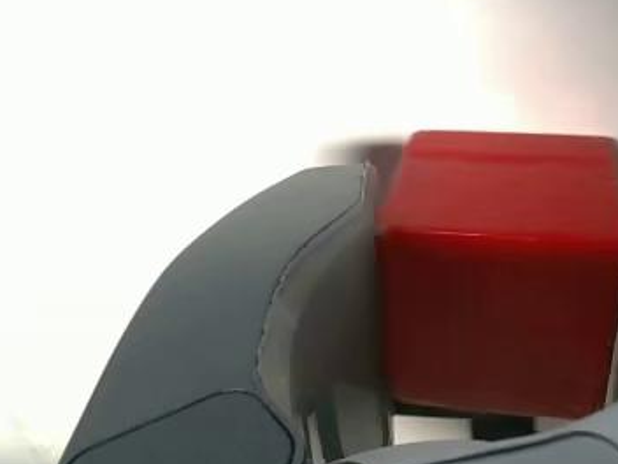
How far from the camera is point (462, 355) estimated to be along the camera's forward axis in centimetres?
11.6

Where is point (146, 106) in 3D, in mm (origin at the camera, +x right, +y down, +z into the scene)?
(-37, -29, 160)

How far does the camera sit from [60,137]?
0.173 meters

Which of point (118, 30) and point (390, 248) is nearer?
point (390, 248)

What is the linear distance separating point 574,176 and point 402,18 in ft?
0.148

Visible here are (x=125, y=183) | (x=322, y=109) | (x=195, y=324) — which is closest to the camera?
(x=195, y=324)

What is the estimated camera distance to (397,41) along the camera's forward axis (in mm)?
135

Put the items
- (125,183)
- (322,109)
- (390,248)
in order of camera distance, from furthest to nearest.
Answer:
1. (125,183)
2. (322,109)
3. (390,248)

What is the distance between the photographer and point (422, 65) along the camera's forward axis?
0.136 m

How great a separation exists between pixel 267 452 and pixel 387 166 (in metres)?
0.091

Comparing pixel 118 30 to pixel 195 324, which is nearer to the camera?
pixel 195 324

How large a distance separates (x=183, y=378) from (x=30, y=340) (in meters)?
0.157

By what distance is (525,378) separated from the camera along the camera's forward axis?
11.4 cm

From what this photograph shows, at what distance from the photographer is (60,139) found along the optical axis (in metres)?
0.173

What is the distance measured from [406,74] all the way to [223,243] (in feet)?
0.194

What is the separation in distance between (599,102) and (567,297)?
1.81 inches

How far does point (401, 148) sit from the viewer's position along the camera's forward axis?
14.7 cm

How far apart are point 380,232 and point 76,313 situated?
0.416 ft

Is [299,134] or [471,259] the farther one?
[299,134]

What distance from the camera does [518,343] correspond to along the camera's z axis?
0.111 meters

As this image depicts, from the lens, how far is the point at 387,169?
15.0 centimetres

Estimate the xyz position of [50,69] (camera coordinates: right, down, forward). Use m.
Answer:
(-0.059, -0.037, 0.163)

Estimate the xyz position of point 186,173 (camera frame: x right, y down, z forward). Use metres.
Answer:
(-0.029, -0.014, 0.167)
